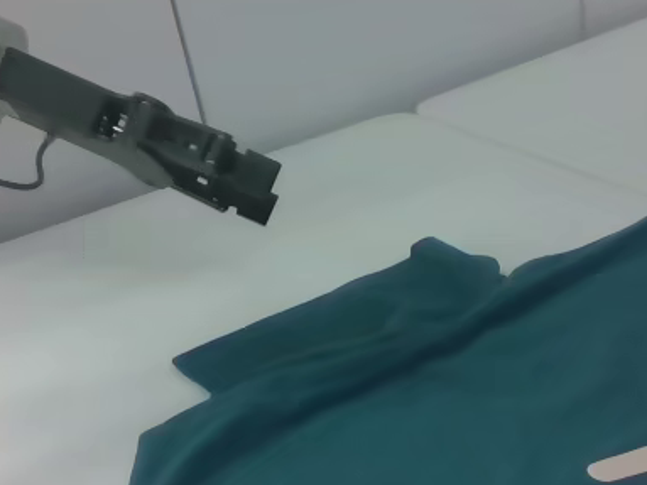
**Compute the norm of the vector from the spot at <244, 142> to the spot at <90, 237>. (in centimeters) Answer in JSON.**
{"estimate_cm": 17.9}

**Check: the spot at <244, 142> nearer than 160 centimeters to camera? Answer in JSON.**
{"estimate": true}

**Determine whether the spot at <90, 237> is positioned at a distance of less than 100 centimeters from the camera. Answer in JSON.**
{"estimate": true}

**How far off is the spot at <92, 254> from whoever took this picture? (in centimeters) Answer in JSON.**
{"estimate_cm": 76.2}

**Determine whether the spot at <391, 245> is positioned farther from the camera than the spot at <348, 174>. Answer in JSON.**
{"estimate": false}

**Along the viewing direction, how far away is the spot at <119, 479>? (in centimeters) Answer in JSON.**
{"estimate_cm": 49.1}

**Looking at this photo, what's the depth of the spot at <517, 389>? (in centimeters) Answer in JSON.**
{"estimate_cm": 49.0}

